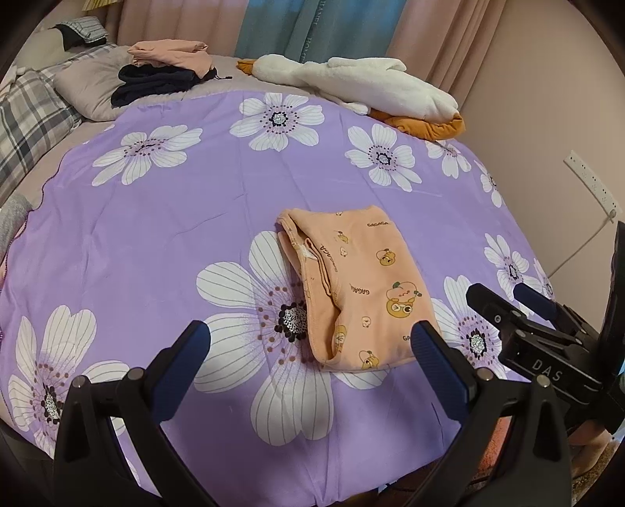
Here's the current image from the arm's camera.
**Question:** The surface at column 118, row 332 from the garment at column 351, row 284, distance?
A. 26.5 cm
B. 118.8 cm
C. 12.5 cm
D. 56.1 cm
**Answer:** A. 26.5 cm

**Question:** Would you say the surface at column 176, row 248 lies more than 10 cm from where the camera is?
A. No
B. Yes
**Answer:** B. Yes

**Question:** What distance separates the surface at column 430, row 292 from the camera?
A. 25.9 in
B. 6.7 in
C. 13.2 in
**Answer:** C. 13.2 in

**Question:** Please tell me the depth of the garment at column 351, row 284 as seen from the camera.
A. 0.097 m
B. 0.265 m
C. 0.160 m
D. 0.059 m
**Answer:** B. 0.265 m

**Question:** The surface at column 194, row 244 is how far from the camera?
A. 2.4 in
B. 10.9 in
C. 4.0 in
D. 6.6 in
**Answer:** B. 10.9 in

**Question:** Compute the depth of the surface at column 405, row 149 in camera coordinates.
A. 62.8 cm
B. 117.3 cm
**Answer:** A. 62.8 cm

